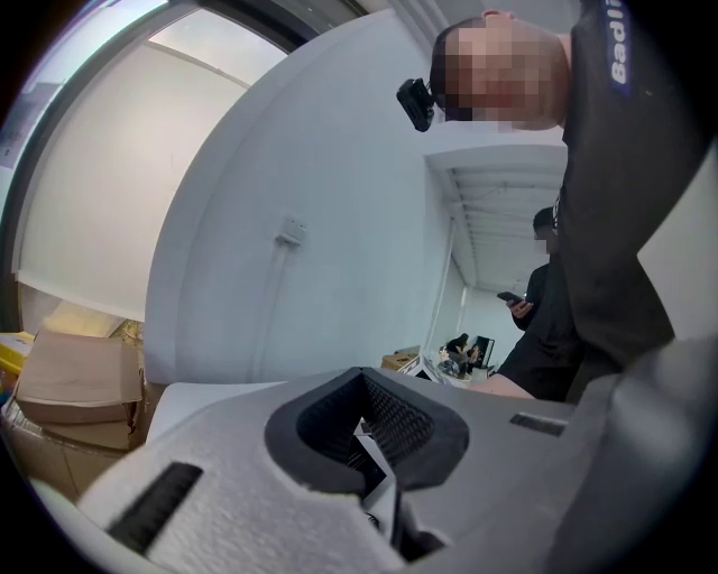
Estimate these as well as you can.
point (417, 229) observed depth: 4.3 ft.
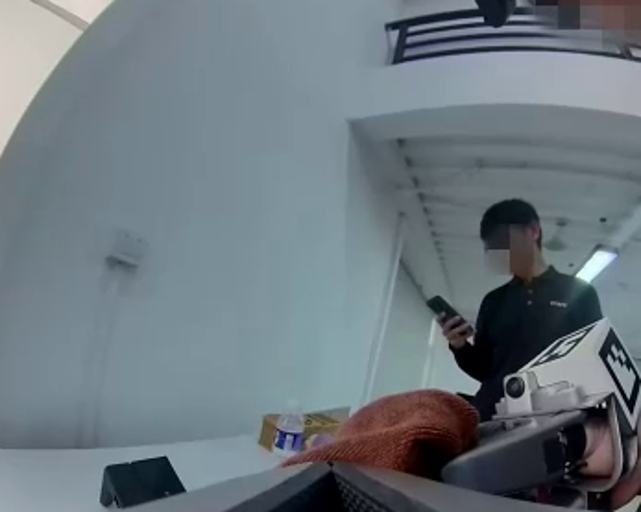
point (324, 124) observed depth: 4.9 ft.
